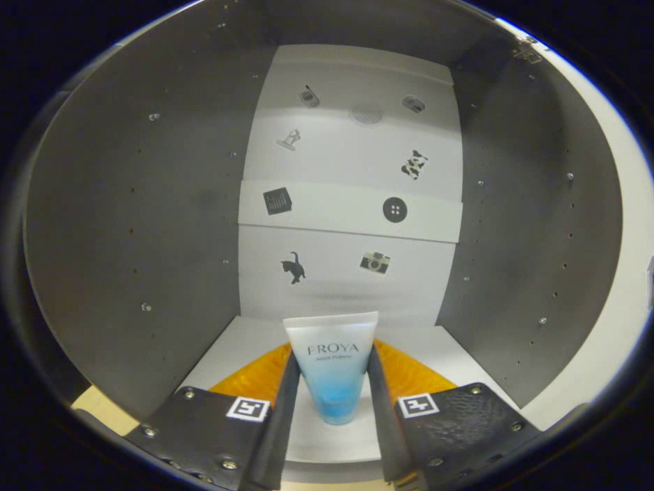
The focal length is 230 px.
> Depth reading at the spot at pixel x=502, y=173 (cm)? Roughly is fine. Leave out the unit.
21
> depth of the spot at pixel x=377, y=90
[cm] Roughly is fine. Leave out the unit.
30
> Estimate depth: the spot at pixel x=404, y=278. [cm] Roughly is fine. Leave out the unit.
33
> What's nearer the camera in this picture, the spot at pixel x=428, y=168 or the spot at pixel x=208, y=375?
spot at pixel x=208, y=375
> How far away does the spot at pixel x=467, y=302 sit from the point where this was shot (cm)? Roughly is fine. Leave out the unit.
28
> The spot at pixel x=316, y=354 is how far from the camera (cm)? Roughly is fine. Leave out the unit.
11
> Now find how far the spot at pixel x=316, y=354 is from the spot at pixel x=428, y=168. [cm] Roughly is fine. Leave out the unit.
33
